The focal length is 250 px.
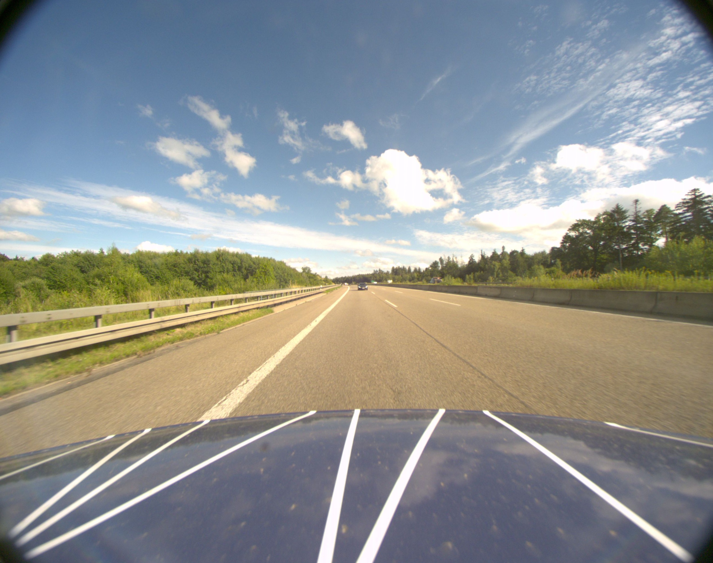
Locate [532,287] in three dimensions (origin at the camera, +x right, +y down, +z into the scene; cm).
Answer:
(1117, 19, 1605)

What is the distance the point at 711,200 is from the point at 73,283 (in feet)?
456

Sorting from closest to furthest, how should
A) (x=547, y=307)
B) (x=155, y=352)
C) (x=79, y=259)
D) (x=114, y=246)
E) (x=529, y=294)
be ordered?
1. (x=155, y=352)
2. (x=547, y=307)
3. (x=529, y=294)
4. (x=114, y=246)
5. (x=79, y=259)

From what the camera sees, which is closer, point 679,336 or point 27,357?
point 27,357

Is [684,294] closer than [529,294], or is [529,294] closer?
[684,294]

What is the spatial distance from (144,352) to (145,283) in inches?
1613

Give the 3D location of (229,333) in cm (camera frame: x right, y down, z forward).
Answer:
(-440, 170, 861)

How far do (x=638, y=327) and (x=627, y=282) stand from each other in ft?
14.1

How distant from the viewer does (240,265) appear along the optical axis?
257ft

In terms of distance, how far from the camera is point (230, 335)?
8.45 metres

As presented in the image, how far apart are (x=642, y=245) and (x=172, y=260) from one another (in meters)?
128

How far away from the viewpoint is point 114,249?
3756 cm

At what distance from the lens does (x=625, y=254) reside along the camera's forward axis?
7037 cm

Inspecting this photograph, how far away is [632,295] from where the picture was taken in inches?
386

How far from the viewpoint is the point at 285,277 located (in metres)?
74.1

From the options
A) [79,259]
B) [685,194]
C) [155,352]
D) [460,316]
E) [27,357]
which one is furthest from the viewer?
[79,259]

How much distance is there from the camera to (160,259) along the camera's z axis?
70.5m

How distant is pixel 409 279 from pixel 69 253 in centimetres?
9655

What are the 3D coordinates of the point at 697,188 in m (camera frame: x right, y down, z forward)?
(73.24, -20.73, 54.06)

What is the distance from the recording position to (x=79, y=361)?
201 inches

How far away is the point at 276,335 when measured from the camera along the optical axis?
817 centimetres

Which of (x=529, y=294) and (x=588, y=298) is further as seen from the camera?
(x=529, y=294)

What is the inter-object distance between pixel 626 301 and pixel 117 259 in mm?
54595
